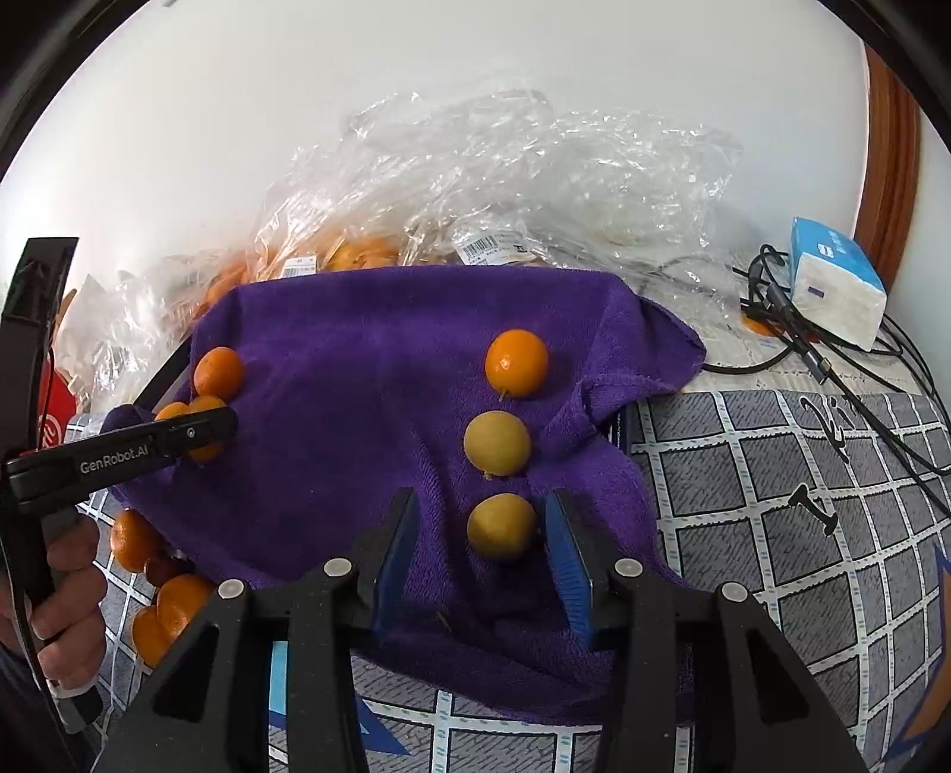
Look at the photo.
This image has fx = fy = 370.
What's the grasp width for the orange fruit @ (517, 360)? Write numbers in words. Three centimetres.
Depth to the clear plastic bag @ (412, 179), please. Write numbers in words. Twenty-eight centimetres.
